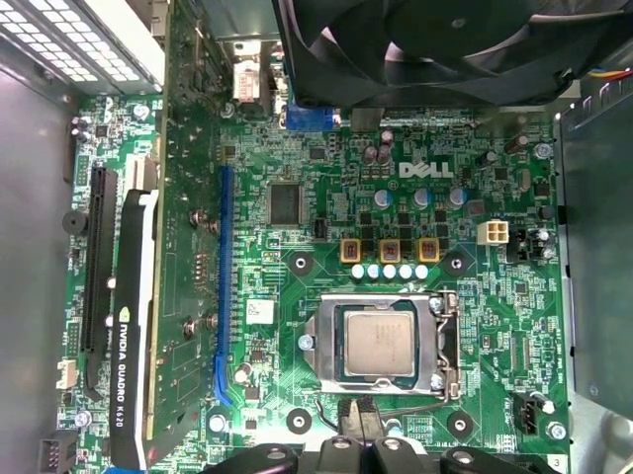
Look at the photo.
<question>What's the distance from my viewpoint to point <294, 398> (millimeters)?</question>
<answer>~187mm</answer>
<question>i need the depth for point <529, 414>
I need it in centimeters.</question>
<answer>~17.4cm</answer>
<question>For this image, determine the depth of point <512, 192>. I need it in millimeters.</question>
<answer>~192mm</answer>
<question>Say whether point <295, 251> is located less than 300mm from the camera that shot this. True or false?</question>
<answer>true</answer>
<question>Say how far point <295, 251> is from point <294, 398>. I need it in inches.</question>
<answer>~2.8in</answer>
